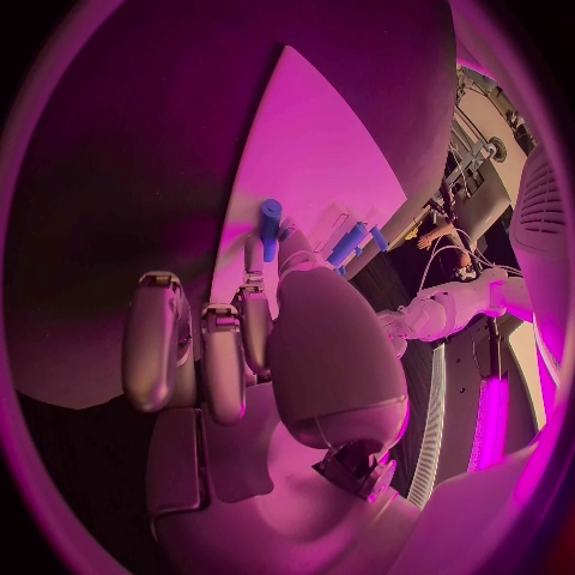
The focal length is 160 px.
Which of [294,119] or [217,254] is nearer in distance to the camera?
[294,119]

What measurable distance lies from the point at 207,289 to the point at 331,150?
0.150 metres

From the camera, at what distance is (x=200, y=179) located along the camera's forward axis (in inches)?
2.85

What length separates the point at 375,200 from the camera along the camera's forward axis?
0.671 feet

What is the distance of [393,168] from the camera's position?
160mm

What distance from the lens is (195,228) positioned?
0.094 meters

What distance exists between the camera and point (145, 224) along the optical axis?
6.9 centimetres

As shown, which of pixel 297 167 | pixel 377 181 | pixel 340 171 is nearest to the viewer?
pixel 297 167

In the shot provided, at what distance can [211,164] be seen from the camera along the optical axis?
0.230ft

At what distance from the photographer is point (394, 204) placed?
266 millimetres

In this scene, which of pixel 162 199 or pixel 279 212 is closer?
pixel 162 199

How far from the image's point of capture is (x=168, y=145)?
0.050 metres

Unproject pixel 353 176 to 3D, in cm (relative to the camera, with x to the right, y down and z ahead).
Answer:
(7.0, -8.8, 13.6)

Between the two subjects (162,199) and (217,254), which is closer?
(162,199)

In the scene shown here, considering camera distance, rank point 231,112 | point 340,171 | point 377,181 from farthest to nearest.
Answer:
point 377,181
point 340,171
point 231,112

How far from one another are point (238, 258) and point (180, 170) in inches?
3.27

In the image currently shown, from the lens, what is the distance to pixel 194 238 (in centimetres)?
10.0

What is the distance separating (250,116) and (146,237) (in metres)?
0.080

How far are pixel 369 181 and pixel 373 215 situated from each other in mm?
82

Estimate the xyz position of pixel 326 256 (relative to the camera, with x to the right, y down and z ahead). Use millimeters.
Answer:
(60, -33, 214)

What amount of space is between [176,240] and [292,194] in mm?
88

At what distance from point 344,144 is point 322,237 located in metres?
0.088

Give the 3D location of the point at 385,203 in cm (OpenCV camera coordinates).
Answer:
(17.6, -11.6, 23.1)
